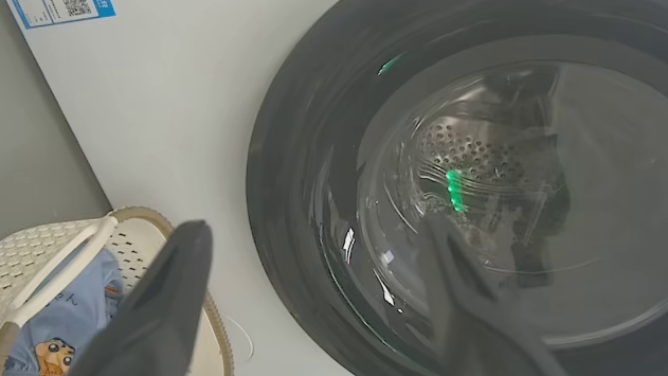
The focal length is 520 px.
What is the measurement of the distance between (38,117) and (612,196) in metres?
0.532

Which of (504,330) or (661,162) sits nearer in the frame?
(504,330)

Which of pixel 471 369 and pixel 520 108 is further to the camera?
pixel 520 108

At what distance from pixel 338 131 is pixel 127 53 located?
0.647 feet

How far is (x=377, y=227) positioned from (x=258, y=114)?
15.6 cm

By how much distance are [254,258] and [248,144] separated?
0.142 m

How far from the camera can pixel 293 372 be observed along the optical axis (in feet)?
2.143

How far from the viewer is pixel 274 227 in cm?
46.3

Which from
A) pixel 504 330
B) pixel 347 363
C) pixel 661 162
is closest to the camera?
pixel 504 330

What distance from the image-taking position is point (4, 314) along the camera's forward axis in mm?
353

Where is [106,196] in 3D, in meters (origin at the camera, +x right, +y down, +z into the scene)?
(-0.243, 0.009, 0.557)

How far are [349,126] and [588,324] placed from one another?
291 millimetres

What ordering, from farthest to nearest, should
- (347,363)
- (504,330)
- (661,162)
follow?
(347,363), (661,162), (504,330)

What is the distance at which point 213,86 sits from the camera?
43.2cm

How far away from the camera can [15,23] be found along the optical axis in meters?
0.472

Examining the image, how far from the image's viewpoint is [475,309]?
8.5cm

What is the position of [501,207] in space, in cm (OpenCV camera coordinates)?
(15.3, 1.7, 49.1)

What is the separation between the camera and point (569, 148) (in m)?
0.434

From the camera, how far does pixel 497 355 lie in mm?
79

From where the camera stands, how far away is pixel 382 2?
32.9 centimetres

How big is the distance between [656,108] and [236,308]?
0.459 meters

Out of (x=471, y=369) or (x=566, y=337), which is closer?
(x=471, y=369)

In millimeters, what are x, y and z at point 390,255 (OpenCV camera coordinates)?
(51, 63, 500)
